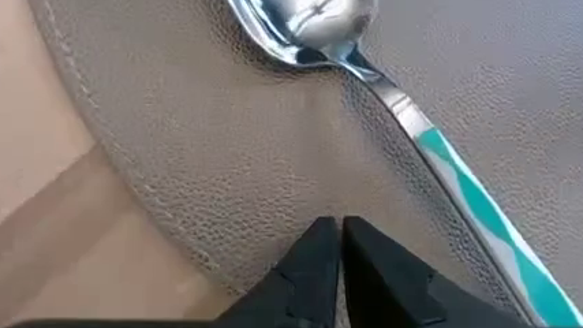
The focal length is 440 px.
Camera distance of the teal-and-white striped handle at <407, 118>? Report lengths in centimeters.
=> approximately 11.9 cm
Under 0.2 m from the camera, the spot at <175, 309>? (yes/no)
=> yes
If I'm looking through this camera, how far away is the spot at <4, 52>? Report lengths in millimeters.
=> approximately 109 mm
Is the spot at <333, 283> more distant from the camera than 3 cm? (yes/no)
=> yes
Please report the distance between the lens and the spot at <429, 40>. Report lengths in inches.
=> approximately 5.1 in
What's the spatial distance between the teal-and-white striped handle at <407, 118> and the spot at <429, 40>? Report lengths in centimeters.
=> approximately 2.8 cm
